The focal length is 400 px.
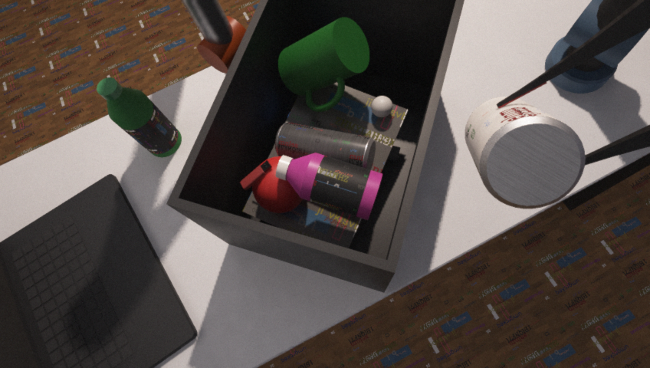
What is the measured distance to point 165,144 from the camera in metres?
0.683

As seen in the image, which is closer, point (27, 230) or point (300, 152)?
point (300, 152)

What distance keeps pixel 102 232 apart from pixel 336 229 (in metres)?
0.398

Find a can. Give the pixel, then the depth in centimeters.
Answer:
(324, 144), 53.1 centimeters

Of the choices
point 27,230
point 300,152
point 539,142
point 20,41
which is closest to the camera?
point 539,142

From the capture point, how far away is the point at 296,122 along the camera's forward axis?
0.616 metres

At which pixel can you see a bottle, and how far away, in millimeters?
[139,118], 603 millimeters

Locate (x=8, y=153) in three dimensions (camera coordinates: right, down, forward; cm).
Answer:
(-141.1, -13.5, 177.0)

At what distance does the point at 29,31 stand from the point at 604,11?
2447 mm

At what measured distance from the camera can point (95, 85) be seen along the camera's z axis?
185.8 cm

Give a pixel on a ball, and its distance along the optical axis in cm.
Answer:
[382, 106], 58.1 cm

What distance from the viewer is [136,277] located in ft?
2.069

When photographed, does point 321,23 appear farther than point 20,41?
No

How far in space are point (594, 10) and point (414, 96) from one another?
285 mm

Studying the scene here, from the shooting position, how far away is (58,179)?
0.719 meters

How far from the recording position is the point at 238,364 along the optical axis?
22.96 inches

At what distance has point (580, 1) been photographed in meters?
0.750

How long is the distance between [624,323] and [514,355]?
0.379m

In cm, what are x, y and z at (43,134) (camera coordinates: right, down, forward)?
(-127.1, -22.3, 178.9)

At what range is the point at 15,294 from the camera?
0.638 m

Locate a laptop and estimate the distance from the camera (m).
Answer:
(87,289), 0.630 m
